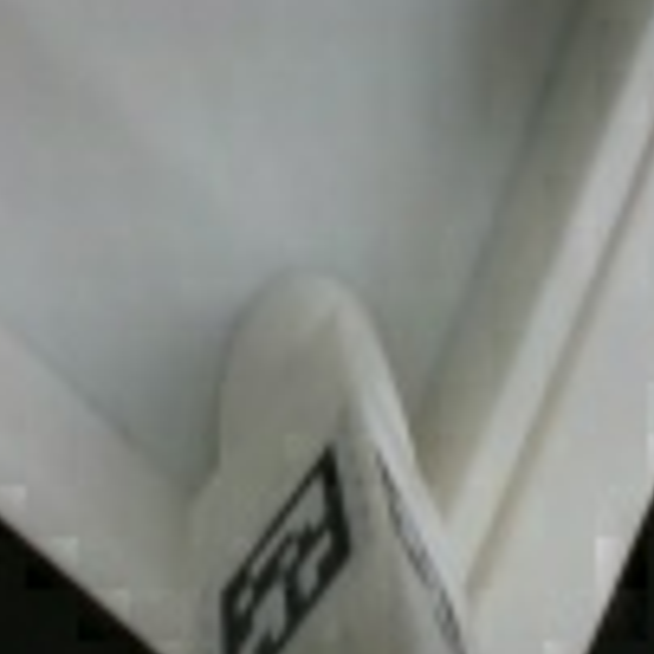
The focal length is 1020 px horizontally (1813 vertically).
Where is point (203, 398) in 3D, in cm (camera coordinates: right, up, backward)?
(-2.3, -0.7, -18.9)

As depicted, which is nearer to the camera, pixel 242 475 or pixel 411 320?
pixel 242 475

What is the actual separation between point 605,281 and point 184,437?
77 mm

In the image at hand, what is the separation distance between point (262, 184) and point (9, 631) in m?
0.068

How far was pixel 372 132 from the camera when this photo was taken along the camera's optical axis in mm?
183

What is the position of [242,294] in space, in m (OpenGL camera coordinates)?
(-0.015, 0.003, -0.186)

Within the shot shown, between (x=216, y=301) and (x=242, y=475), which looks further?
(x=216, y=301)

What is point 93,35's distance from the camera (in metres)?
0.174

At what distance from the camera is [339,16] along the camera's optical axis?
0.179 metres

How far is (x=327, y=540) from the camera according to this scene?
13.1 cm

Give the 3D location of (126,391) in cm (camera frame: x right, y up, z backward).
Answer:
(-3.7, -0.7, -18.7)

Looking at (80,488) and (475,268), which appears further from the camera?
(475,268)

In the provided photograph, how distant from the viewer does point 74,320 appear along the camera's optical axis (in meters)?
0.183

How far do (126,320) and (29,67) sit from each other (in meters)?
0.030

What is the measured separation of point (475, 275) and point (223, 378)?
0.048 m

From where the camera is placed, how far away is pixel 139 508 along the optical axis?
17.7 cm

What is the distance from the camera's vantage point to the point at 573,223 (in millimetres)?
165

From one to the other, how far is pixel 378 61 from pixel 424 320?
2.9cm

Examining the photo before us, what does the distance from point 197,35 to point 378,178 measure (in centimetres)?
3.5

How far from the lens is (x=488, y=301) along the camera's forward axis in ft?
0.598

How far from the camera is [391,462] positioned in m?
0.143
